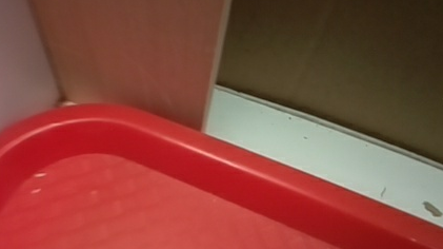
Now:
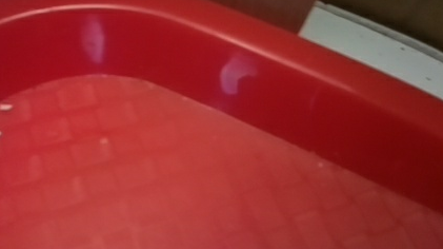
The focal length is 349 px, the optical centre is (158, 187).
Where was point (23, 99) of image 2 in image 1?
[50, 169]
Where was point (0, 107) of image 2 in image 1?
[37, 175]
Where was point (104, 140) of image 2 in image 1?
[94, 192]
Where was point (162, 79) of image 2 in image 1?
[127, 155]
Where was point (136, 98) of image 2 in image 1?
[112, 166]
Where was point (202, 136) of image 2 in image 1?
[149, 187]
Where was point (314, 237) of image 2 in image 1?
[210, 242]
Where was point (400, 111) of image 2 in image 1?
[251, 170]
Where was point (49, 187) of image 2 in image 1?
[65, 219]
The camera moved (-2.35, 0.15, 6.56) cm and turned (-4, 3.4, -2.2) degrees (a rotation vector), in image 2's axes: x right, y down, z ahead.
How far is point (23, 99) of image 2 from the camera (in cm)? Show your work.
In image 1: (50, 169)
Lens distortion: small
Corrected for the turn = (50, 169) rotated by (4, -3.4, 2.2) degrees = (27, 139)
Shift in y = 139 - 99 = 40 px
Pixels from centre = 139 - 187 = -48 px
Depth = (focal length * move down - pixels from centre * move ahead) / shift = (349 * 0.15 - (-48) * 6.56) / 40 = (52.35 - (-314.88)) / 40 = 367.23 / 40 = 9.2 cm
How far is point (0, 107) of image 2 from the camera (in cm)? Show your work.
In image 1: (37, 175)
Lens distortion: small
Corrected for the turn = (37, 175) rotated by (4, -3.4, 2.2) degrees = (14, 145)
Shift in y = 145 - 107 = 38 px
Pixels from centre = 145 - 187 = -42 px
Depth = (focal length * move down - pixels from centre * move ahead) / shift = (349 * 0.15 - (-42) * 6.56) / 38 = (52.35 - (-275.52)) / 38 = 327.87 / 38 = 8.6 cm
